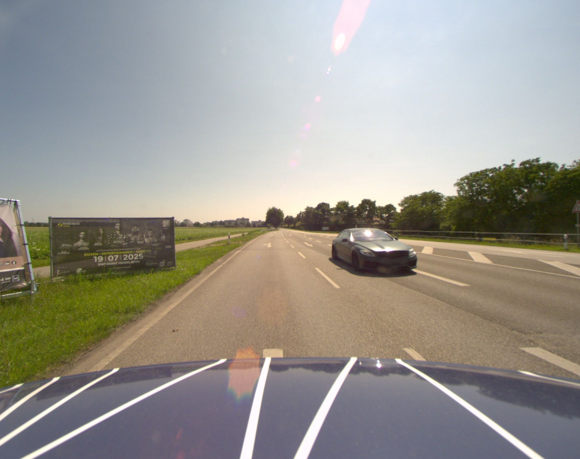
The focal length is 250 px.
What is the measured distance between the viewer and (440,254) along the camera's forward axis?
14078mm

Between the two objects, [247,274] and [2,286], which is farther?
[247,274]

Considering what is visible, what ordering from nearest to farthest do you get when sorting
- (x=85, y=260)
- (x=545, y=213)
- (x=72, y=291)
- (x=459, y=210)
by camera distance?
1. (x=72, y=291)
2. (x=85, y=260)
3. (x=545, y=213)
4. (x=459, y=210)

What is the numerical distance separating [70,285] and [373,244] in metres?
9.85

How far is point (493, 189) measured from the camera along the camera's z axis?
54.3m

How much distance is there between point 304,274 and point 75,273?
23.3 feet

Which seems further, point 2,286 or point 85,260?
point 85,260

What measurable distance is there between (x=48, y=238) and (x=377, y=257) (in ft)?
34.1

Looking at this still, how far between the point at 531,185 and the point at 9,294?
68.2m

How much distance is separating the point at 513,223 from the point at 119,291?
65.4 meters

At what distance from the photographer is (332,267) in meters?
10.2

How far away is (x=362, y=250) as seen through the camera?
959cm

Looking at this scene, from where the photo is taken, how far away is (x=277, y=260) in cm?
1224

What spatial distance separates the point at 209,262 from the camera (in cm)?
1114

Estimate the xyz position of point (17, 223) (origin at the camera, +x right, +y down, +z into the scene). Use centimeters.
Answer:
(-595, -14, 499)

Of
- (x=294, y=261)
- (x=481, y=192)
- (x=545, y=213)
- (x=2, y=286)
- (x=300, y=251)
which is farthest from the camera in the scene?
(x=481, y=192)

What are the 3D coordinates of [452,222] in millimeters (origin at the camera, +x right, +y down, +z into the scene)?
(38423, -1548, 64815)

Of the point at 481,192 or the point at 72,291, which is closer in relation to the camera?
the point at 72,291

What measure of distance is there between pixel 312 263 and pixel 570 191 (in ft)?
171

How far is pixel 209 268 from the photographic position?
1003 centimetres

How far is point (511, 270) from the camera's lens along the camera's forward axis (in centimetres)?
928

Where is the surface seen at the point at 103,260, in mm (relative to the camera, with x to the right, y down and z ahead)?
(-5844, 964, 7399)

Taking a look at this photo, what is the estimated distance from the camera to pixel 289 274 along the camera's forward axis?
8.82 meters
